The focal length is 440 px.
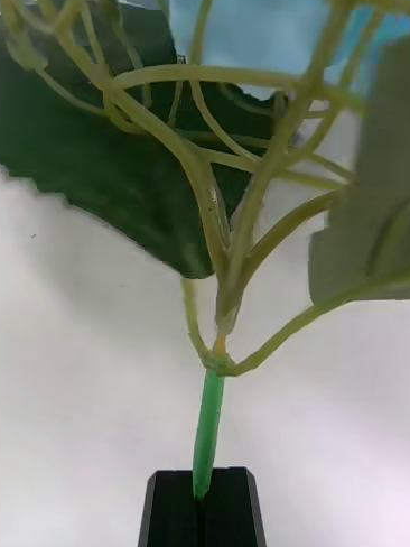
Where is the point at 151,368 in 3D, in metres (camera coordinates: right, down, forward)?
(-0.019, 0.033, 0.157)

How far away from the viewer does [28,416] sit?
0.166m

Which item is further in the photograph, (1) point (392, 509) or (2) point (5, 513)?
(2) point (5, 513)

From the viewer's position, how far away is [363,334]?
146mm

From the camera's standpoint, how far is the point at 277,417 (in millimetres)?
153

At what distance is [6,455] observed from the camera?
169 mm

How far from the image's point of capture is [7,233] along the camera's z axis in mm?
157

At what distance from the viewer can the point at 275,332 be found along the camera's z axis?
15.0 cm

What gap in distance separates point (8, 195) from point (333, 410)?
0.135 metres

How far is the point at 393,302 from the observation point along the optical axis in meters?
0.143

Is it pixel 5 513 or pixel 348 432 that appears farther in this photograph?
pixel 5 513

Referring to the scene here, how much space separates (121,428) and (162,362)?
0.030 metres

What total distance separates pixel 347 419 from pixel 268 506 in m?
0.043

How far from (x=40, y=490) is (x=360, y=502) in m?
0.118

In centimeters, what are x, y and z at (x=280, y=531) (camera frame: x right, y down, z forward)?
(2.7, 9.2, 15.8)

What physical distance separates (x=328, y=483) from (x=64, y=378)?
0.330 feet

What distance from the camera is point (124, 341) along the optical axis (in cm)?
15.7

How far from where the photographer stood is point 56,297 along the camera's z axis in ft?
0.518

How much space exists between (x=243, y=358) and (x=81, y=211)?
0.074 m

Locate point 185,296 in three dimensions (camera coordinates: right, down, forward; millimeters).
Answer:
(-7, 8, 151)
